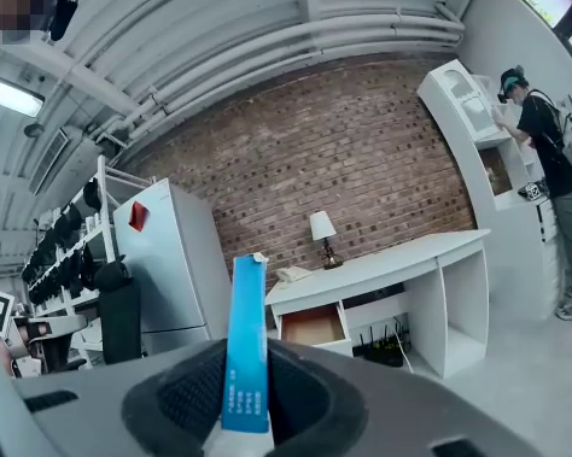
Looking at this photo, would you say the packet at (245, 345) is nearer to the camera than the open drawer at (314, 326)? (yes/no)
yes
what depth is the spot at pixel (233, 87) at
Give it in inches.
59.3 inches
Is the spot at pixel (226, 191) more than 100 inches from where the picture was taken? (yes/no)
no
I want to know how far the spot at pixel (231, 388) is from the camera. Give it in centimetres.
7.0 centimetres
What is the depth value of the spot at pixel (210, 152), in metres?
1.508 metres
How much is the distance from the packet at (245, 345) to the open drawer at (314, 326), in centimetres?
89.3 centimetres
